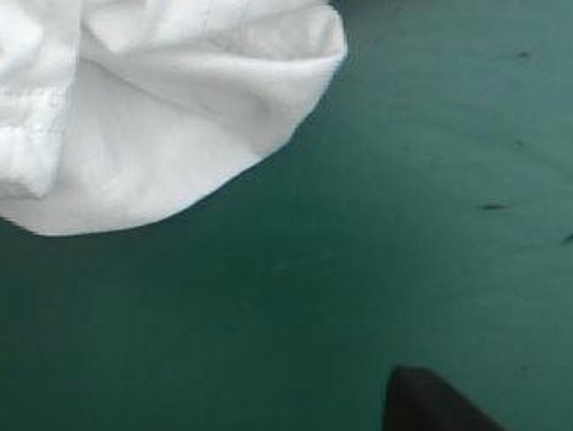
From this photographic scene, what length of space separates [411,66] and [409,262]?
0.148ft

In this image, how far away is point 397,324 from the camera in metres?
0.211

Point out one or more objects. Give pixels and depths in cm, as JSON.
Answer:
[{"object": "T-shirt", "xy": [55, 46], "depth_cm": 15.8}]

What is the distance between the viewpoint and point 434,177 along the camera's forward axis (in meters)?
0.207

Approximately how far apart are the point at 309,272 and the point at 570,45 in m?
0.077

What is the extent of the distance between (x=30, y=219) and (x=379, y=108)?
8.4 centimetres

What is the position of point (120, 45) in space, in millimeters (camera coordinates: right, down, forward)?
(-31, -32, 163)

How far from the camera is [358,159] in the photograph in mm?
206

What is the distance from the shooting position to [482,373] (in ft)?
0.698

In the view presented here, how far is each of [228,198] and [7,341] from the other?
65 mm

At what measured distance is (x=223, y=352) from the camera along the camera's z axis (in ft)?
0.693

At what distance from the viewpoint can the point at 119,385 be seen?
0.212m

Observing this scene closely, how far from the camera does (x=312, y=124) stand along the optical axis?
20.4cm

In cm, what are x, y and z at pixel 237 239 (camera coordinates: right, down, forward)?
(-1.2, 0.6, 20.8)

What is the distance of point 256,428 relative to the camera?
21.4cm
